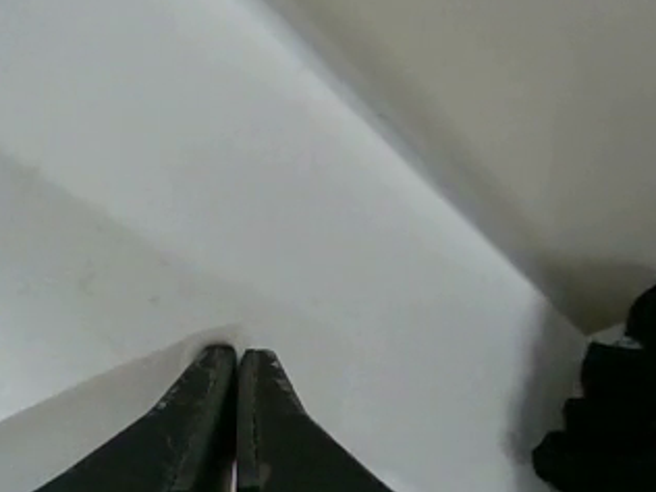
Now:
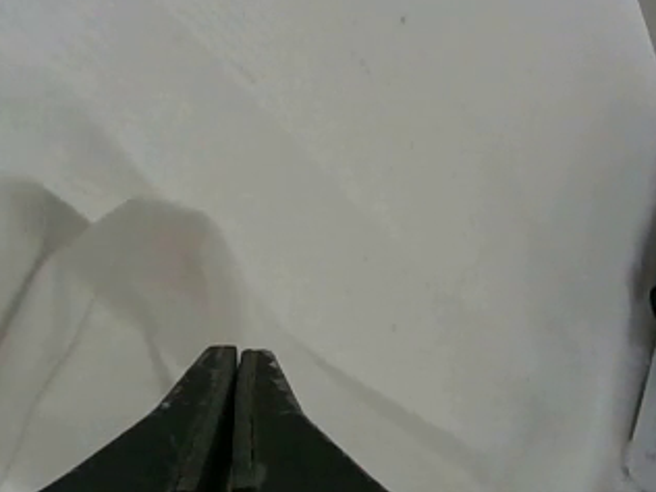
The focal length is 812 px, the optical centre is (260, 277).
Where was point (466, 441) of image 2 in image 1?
out of view
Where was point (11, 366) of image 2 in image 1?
out of view
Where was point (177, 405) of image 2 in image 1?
on the gripper
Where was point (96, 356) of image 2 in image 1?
out of view
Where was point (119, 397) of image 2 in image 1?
out of view
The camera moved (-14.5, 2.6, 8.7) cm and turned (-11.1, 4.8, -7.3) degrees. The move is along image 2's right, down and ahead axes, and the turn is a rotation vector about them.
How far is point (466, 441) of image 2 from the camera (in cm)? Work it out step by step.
Match in image 1: out of view, so can't triangulate
Depth ≈ 42.4 cm
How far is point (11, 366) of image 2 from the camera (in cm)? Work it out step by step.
Match in image 1: out of view, so can't triangulate
Depth ≈ 20.9 cm
